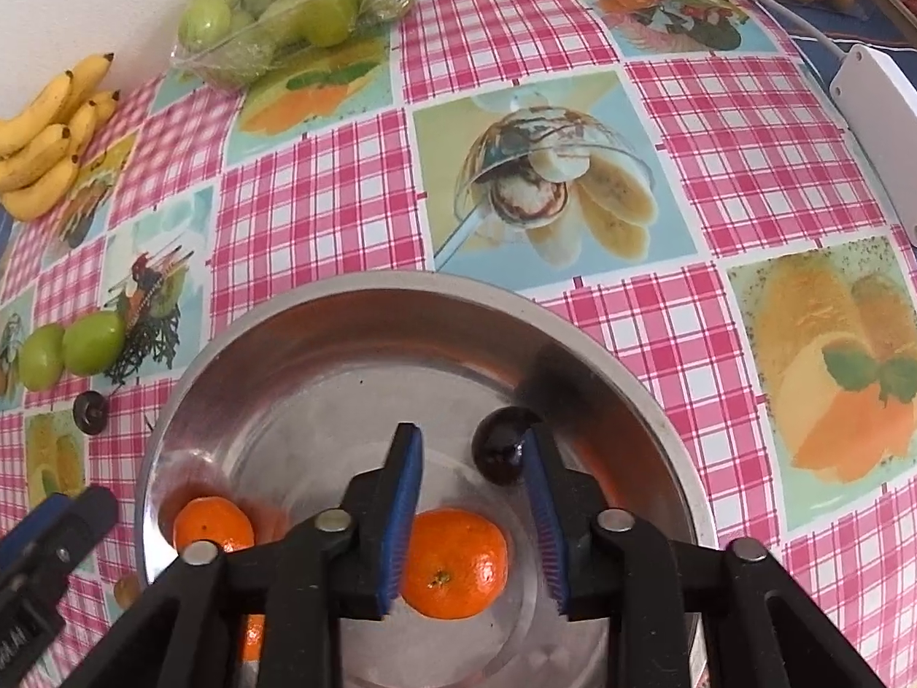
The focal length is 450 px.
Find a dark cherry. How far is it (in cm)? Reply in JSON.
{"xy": [498, 441], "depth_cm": 14.6}
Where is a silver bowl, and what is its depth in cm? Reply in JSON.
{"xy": [296, 401], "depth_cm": 18.4}
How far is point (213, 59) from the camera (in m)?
0.22
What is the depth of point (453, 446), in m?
0.17
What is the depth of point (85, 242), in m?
0.26
